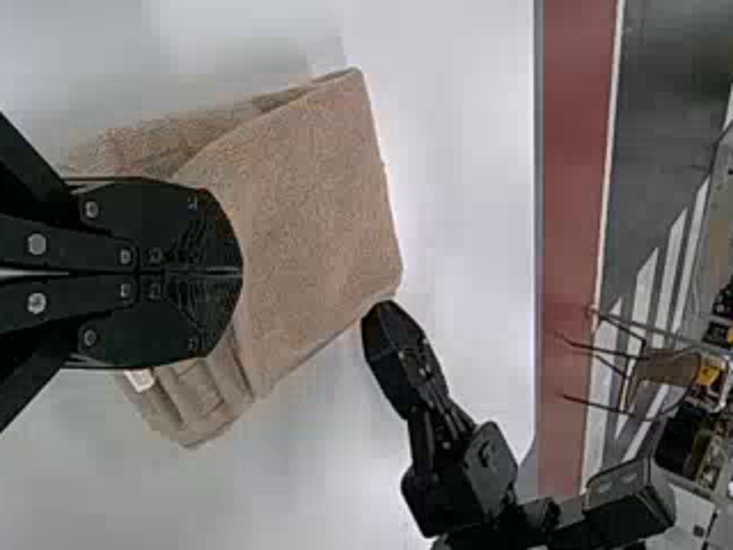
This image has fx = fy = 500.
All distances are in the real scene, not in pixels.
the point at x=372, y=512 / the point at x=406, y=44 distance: 453 mm
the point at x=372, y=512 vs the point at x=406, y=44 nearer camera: the point at x=406, y=44
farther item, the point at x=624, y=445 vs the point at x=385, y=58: the point at x=624, y=445
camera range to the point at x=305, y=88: 295 mm
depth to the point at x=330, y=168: 313 mm
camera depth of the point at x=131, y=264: 142 mm
